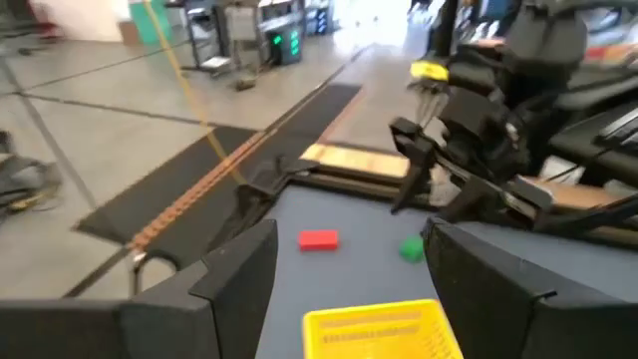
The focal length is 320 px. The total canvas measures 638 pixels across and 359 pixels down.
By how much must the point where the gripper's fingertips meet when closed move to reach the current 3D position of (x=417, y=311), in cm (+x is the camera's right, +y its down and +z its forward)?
(10.0, 13.0, 26.1)

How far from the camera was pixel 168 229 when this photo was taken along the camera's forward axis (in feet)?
5.900

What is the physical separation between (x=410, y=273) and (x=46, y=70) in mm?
6095

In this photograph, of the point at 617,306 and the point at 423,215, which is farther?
the point at 423,215

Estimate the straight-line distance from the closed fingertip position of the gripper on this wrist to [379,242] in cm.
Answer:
43.4

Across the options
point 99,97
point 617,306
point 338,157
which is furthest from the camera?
point 99,97

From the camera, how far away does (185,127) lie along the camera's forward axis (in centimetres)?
294.4

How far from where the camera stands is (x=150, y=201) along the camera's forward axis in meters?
2.037

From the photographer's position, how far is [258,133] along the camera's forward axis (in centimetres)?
281.2

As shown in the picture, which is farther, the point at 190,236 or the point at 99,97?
the point at 99,97

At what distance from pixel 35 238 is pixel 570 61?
2364mm

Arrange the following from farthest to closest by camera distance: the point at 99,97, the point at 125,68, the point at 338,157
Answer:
the point at 125,68
the point at 99,97
the point at 338,157

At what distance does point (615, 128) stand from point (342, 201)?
22.47 inches

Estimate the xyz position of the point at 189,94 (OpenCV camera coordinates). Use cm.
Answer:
(-150.7, -101.1, 368.0)

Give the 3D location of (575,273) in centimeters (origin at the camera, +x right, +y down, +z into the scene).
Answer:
(37.0, 13.3, 46.4)

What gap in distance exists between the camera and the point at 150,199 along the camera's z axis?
204.8 cm

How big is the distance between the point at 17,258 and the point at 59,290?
0.412 meters

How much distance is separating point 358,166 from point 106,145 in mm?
2757

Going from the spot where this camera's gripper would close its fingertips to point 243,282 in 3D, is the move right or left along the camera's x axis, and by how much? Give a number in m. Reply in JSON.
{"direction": "left", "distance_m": 0.028}

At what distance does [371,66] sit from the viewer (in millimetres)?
4375

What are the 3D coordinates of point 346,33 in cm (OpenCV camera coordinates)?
(40.7, -243.0, 523.8)

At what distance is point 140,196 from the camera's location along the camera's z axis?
208.4cm

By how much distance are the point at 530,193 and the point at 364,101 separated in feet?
10.430

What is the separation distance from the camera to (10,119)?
10.402 feet

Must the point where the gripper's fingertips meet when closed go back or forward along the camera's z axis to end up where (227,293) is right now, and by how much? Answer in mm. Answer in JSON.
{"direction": "back", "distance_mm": 44}

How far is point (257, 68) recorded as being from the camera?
174.03 inches

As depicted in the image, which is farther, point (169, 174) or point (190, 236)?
point (169, 174)
